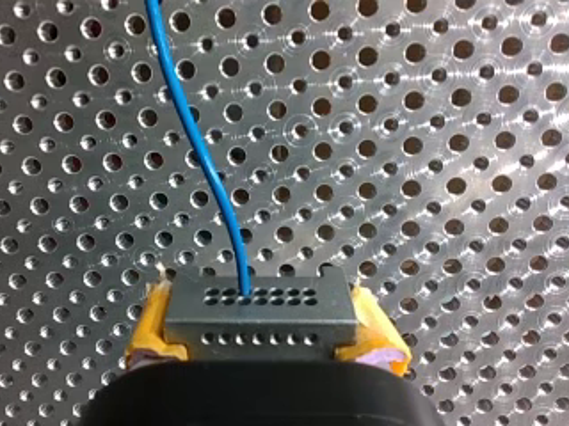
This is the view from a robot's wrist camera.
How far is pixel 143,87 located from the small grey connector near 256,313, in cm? 16.2 cm
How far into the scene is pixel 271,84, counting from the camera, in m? 0.242 m
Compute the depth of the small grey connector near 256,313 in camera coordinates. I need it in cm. 11.5 cm
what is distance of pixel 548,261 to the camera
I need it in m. 0.264 m
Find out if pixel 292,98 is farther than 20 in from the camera No
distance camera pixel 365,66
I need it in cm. 24.0 cm
